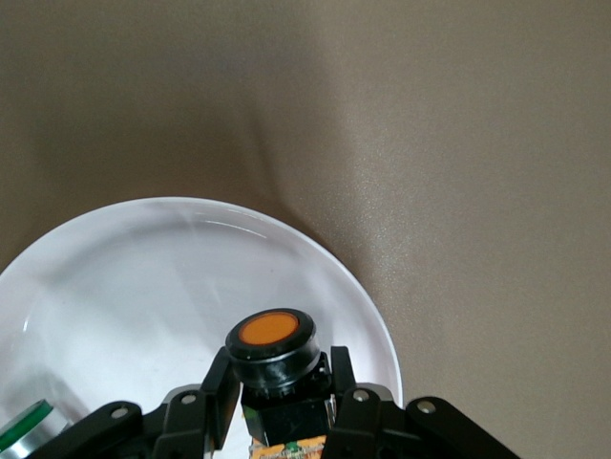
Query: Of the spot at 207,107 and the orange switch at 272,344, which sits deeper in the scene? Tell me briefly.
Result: The spot at 207,107 is the more distant one.
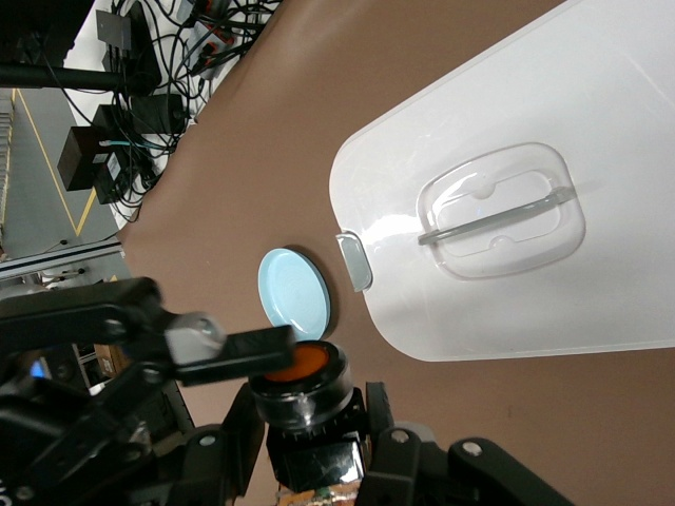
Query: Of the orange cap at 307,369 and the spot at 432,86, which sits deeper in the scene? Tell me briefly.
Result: The spot at 432,86 is the more distant one.
